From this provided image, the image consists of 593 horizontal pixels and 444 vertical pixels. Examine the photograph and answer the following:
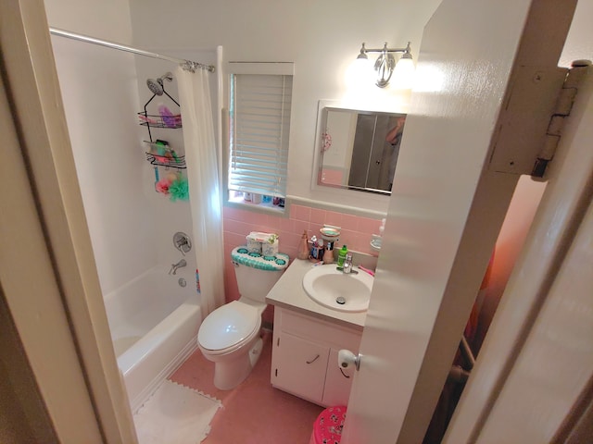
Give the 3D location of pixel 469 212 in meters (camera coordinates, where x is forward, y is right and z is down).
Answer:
(0.31, 0.21, -0.01)

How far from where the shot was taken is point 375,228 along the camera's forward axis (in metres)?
1.62

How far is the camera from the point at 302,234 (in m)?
1.83

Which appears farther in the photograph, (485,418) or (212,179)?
(212,179)

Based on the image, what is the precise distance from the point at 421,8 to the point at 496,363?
1585mm

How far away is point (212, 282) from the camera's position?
6.66 ft

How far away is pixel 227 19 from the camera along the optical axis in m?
1.61

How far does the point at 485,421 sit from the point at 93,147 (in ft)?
7.99

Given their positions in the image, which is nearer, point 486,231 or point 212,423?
point 486,231

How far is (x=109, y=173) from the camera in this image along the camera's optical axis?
6.61ft

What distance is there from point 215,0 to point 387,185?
1551 millimetres

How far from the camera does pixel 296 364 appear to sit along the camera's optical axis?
153 cm

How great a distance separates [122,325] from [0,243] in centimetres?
233

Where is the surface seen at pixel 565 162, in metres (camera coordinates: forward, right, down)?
(0.25, 0.26, -0.06)

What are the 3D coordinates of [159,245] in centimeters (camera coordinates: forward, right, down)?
(247, -130, 23)

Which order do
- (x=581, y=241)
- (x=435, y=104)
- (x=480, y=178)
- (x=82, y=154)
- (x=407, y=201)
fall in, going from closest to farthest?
(x=581, y=241) < (x=480, y=178) < (x=435, y=104) < (x=407, y=201) < (x=82, y=154)

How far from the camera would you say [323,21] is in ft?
4.68

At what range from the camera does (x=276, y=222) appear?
1.88 metres

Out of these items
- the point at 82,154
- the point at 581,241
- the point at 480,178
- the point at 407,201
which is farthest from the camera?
the point at 82,154

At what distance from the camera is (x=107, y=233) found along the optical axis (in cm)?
207

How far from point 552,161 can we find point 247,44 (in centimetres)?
179

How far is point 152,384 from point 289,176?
1617 millimetres
